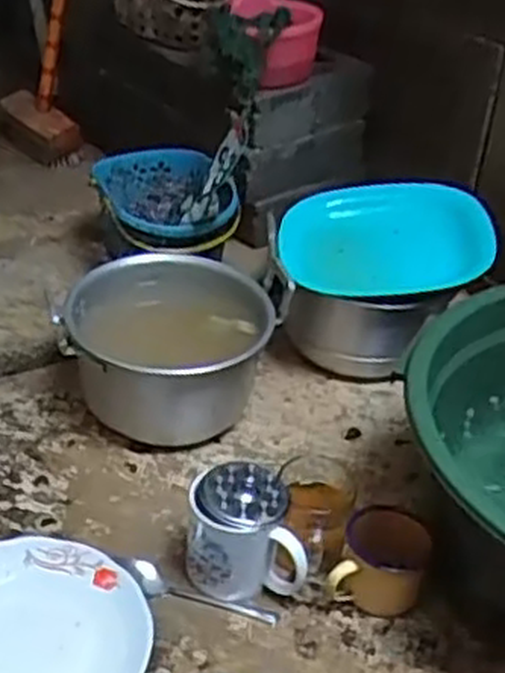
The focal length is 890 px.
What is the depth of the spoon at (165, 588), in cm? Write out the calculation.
Edge pixels: (120, 562), (275, 624)
Physical size parallel to the image plane ≈ 14.8 cm
Apparent size = sqrt((275 - 120)^2 + (624 - 562)^2) = 167 px
Distance from the camera = focal length * physical size / apparent size = 890 * 14.8 / 167 = 78.9 cm
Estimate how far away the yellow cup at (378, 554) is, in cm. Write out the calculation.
Edge pixels: (403, 510), (363, 613)
Physical size parallel to the image plane ≈ 9.8 cm
Apparent size = sqrt((403 - 363)^2 + (613 - 510)^2) = 110 px
Distance from the camera = focal length * physical size / apparent size = 890 * 9.8 / 110 = 79.3 cm
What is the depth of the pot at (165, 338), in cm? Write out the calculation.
Edge pixels: (54, 323), (277, 323)
Physical size parallel to the image plane ≈ 24.1 cm
Apparent size = 277 - 54 = 223 px
Distance from the camera = focal length * physical size / apparent size = 890 * 24.1 / 223 = 96.2 cm
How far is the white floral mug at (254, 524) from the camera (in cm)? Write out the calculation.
Edge pixels: (246, 460), (246, 603)
Physical size parallel to the image plane ≈ 12.7 cm
Apparent size = 603 - 460 = 143 px
Distance from the camera = focal length * physical size / apparent size = 890 * 12.7 / 143 = 79.0 cm
